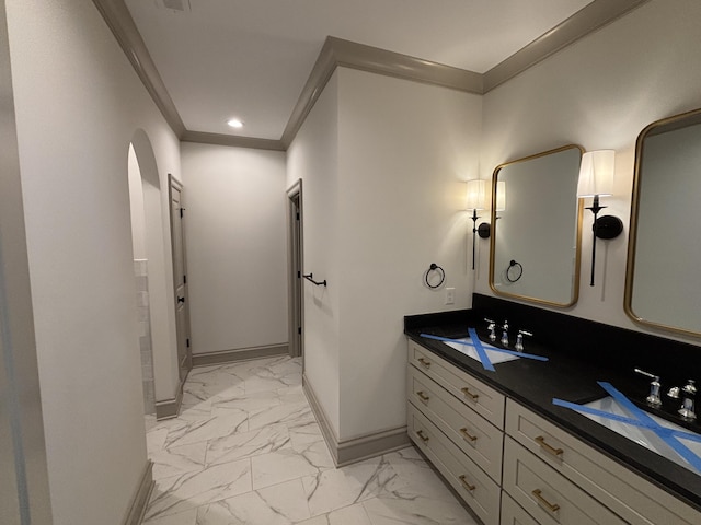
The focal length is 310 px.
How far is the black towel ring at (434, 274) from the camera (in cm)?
225.6
